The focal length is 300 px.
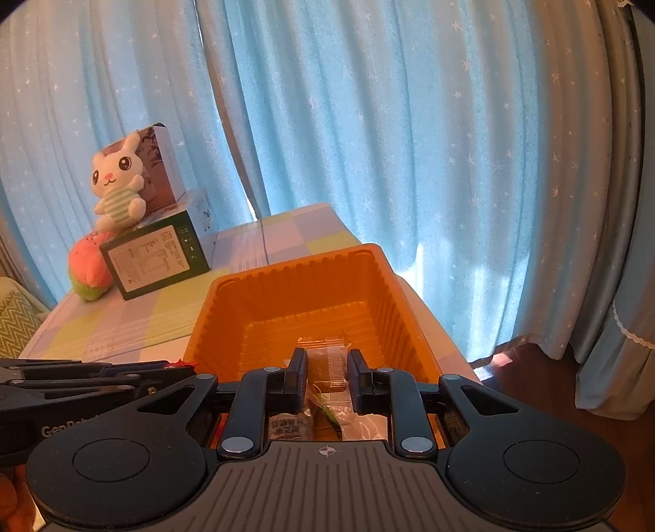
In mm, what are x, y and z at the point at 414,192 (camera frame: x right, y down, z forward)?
(241, -245, 786)

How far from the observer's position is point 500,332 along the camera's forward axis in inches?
39.47

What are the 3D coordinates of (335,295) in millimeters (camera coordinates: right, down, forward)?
(13, 15, 388)

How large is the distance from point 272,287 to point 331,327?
3.50 inches

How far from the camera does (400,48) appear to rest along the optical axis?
1.859ft

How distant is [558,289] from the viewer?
0.910 meters

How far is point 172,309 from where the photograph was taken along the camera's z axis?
47.2cm

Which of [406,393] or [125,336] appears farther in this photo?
[125,336]

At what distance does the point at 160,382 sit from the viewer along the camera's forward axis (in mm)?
141

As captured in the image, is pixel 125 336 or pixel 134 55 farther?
pixel 134 55

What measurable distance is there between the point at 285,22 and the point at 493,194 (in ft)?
2.310

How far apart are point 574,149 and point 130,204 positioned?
116.4 centimetres

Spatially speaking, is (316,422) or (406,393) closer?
(406,393)

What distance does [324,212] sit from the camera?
703 millimetres

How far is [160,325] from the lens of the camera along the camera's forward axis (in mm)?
437

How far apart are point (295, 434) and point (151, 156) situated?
1.974 ft

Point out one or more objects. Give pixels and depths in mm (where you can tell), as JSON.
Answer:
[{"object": "clear-wrapped brown snack", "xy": [328, 364]}, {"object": "orange tray", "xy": [295, 295], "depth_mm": 387}, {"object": "sofa cushion", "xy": [16, 323]}, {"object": "pink plush", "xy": [88, 270], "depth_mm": 519}]

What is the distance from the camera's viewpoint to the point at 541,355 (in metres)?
1.057
